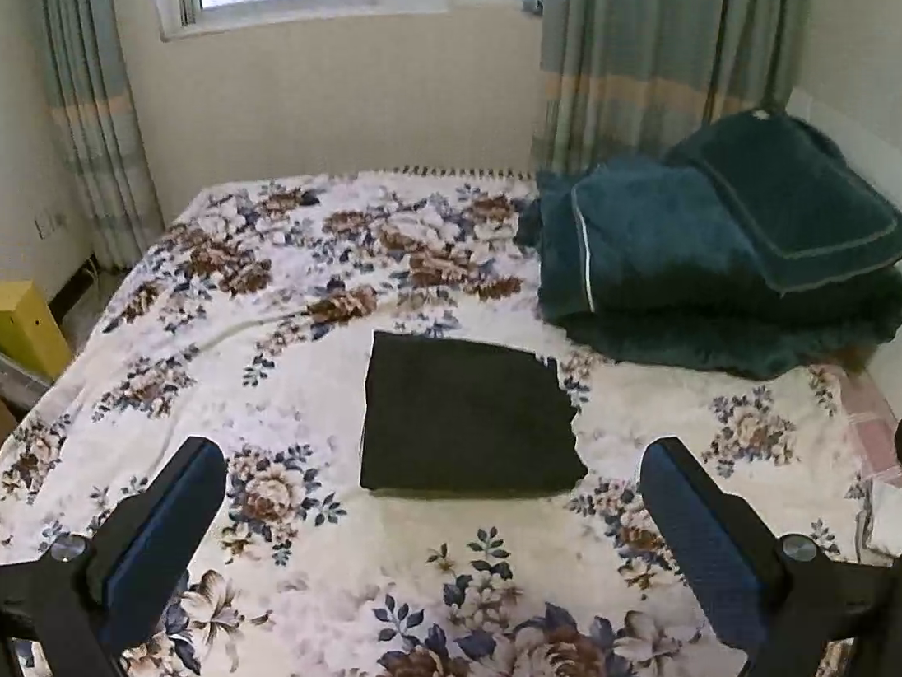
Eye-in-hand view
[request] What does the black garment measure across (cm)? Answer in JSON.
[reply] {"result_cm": 18.9}
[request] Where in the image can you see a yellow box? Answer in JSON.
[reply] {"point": [19, 316]}
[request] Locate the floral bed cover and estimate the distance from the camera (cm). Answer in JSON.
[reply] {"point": [428, 622], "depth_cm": 34.0}
